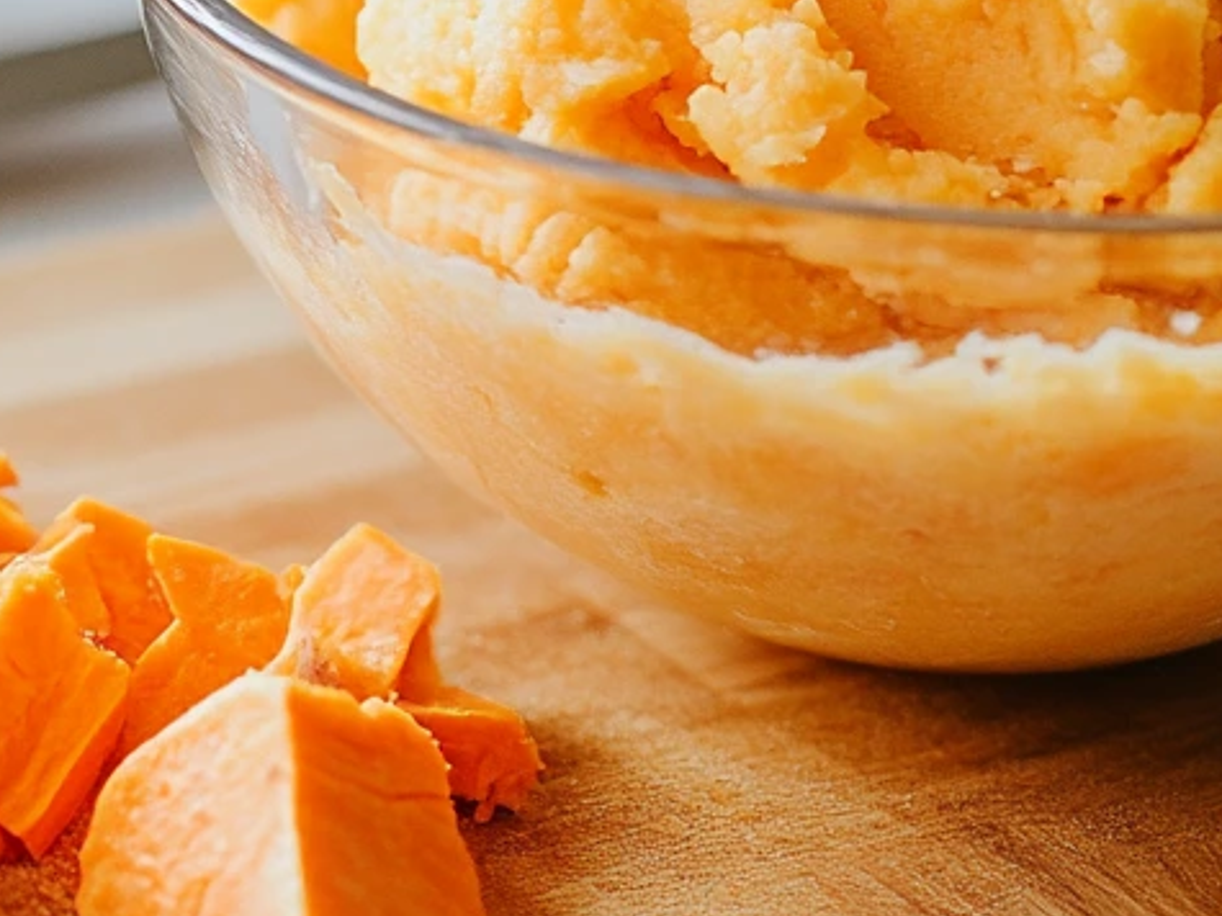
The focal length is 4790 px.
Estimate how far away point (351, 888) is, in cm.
45.0
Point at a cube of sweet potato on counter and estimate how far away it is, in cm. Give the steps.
Position in the image: (276, 865)
Edges: (81, 914), (456, 819)
Size in pixels = √((456 − 81)² + (914 − 819)²) = 387 px
Actual size ≈ 3.7 cm
Depth = focal length × actual size ÷ size in pixels = 4790 × 3.7 ÷ 387 = 45.8 cm
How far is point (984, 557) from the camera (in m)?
0.483
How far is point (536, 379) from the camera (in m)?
0.489
